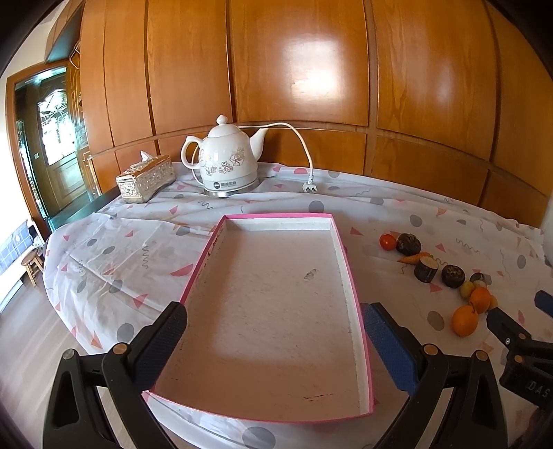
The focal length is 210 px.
The spot at <181, 247> is less than 30 inches from camera, true?

Yes

Measure how much further back the spot at <325, 105> is relative to the spot at <193, 281>.

8.1 inches

how far away is the spot at <209, 330> from the spot at <193, 281>

2.6 inches

Along the viewing direction, how far away is the spot at <157, 143>?

27.3 inches

